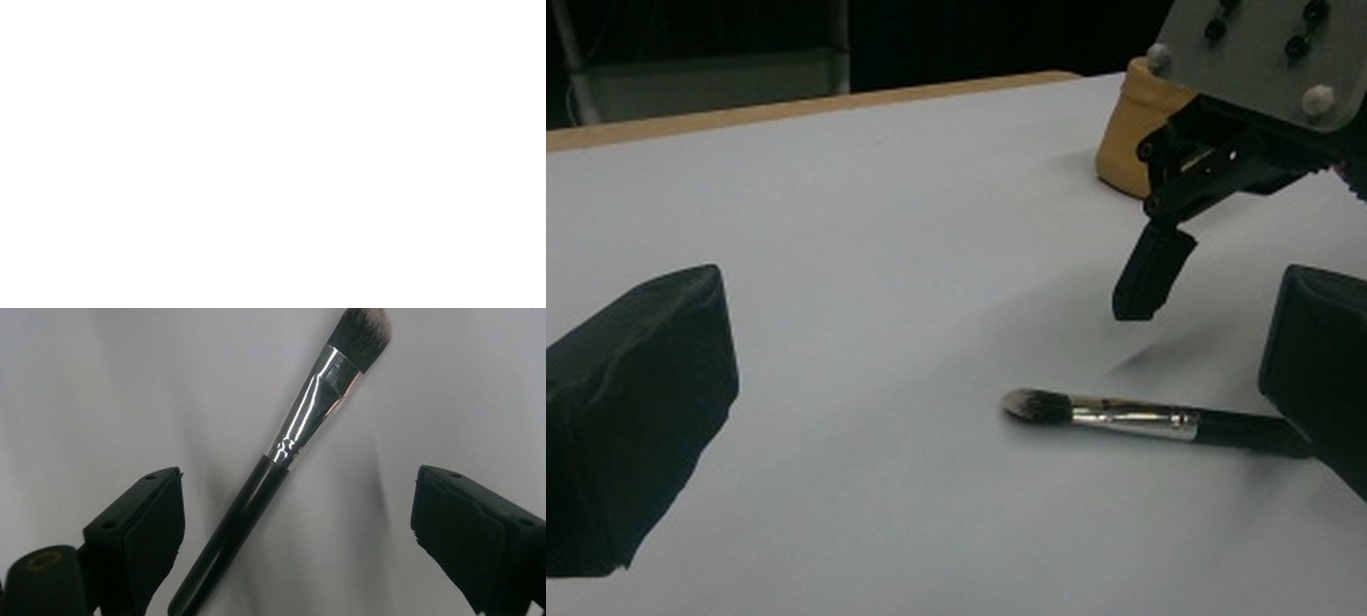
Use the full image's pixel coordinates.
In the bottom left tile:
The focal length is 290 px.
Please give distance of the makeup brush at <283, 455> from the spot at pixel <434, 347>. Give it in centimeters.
They're about 7.2 centimeters apart.
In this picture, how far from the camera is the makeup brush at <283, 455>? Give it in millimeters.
Roughly 108 millimeters from the viewpoint.
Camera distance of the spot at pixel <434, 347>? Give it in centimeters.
About 11.2 centimeters from the camera.
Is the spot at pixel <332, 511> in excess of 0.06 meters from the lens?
yes
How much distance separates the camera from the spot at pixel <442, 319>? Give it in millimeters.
112 millimeters, roughly.
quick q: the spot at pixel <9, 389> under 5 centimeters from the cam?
no
